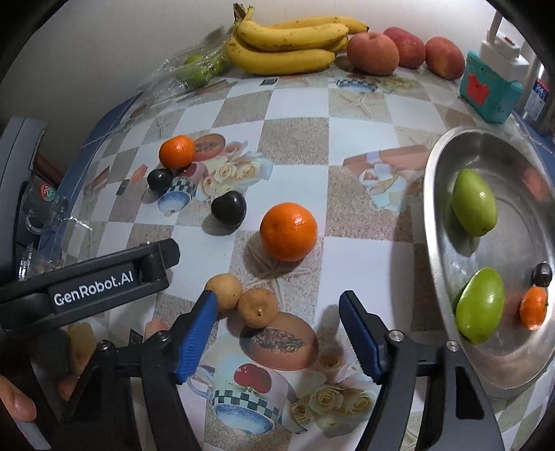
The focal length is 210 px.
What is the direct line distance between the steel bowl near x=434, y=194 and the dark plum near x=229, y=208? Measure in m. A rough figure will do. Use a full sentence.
The vector from the steel bowl to the dark plum has a length of 0.14 m.
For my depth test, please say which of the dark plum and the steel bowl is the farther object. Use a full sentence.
Ranking the dark plum and the steel bowl by depth, the farther comes out as the dark plum.
